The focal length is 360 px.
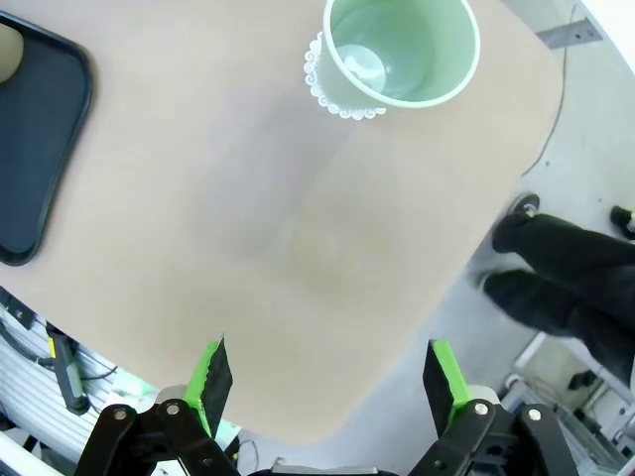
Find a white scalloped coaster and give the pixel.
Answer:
[321,92]

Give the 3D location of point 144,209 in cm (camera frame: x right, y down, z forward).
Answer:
(-17.6, -4.2, 33.0)

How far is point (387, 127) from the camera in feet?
1.085

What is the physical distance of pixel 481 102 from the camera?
331 millimetres

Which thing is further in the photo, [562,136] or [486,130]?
[562,136]

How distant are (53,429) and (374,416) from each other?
1.321 m

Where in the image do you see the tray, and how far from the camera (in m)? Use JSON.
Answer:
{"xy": [39, 130], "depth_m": 0.284}

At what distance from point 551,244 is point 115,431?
1.161 m

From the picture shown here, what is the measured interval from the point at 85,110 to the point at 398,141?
0.313m

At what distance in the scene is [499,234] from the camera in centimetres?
125.5

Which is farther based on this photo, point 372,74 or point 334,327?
point 334,327

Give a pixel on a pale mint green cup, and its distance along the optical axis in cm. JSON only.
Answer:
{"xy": [402, 47], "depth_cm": 26.2}

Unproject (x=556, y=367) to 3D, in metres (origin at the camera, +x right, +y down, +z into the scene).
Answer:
(1.323, 0.650, 1.636)

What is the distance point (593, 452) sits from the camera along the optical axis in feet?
4.089

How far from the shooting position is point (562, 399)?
1741 millimetres

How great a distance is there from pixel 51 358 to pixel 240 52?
628 mm

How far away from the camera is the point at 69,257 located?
1.095 ft

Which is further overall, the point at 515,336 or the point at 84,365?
the point at 515,336

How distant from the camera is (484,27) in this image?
1.000ft

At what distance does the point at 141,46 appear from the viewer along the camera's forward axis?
27.9 cm
